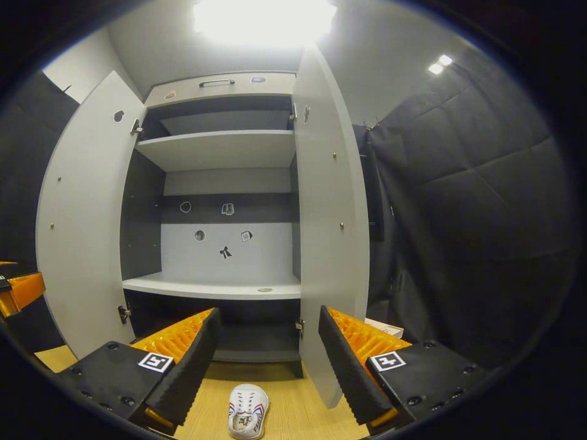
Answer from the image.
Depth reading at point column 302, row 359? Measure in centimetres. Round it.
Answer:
36 cm
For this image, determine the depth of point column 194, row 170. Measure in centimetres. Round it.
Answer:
68 cm
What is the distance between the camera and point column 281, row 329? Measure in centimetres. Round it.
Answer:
53 cm
